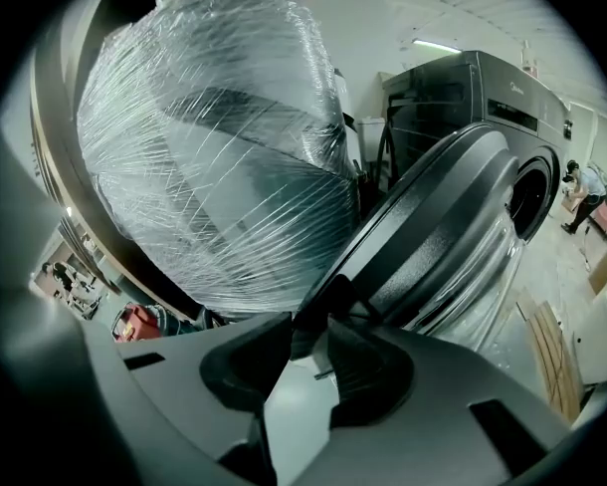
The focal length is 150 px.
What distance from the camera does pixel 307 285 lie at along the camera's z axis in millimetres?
392

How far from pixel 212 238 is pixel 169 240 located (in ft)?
0.410

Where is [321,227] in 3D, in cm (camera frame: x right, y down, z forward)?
(3.6, -3.0, 29.3)

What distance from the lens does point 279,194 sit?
0.787ft

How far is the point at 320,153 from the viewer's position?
0.225 metres

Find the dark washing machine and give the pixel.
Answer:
[466, 93]

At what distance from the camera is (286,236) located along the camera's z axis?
0.290 meters

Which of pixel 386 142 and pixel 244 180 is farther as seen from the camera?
pixel 386 142

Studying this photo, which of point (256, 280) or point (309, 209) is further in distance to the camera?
point (256, 280)

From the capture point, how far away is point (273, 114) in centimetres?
17.6

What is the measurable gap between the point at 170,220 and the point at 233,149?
19.7 centimetres

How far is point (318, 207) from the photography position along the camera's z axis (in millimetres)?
268

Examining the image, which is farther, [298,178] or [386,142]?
[386,142]

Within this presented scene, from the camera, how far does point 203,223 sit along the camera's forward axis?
0.255 metres

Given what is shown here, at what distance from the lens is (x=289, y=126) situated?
19.1cm

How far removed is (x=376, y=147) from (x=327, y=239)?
3.719 feet

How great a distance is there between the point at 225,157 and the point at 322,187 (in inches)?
6.40

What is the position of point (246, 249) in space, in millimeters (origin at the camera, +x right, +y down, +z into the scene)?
(-117, 13, 299)
